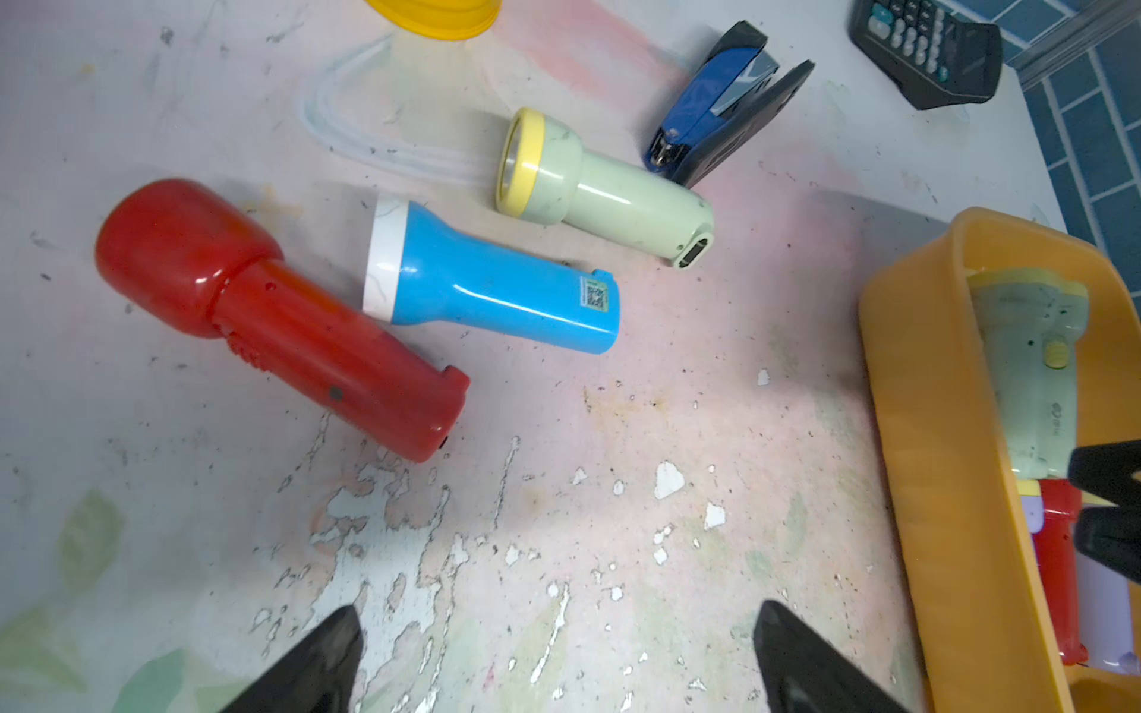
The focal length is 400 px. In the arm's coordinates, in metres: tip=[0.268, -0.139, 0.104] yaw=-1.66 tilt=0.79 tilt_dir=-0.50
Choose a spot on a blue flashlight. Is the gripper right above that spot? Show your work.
Blue flashlight: pixel (437, 275)
Spot straight below the gripper: (479, 549)
Offset right in the picture ≈ -0.029 m
Offset up in the picture ≈ 0.102 m
Picture right, in the arm's axes = (cos(yaw), sin(yaw)) = (cos(-1.66), sin(-1.66)) = (-0.089, -0.996)
Picture up, in the arm's axes = (-sin(yaw), cos(yaw)) = (0.996, -0.089)
Move = offset right * picture right + offset up * picture up = -0.029 * (-0.089, -0.996) + 0.102 * (0.996, -0.089) = (0.104, 0.020) m
Goal = tip + move = (0.268, -0.139) + (0.104, 0.020) = (0.372, -0.119) m
Distance to move = sqrt(0.104^2 + 0.020^2) = 0.106 m
Lined up (within 0.02 m)? 0.106 >= 0.02, so no
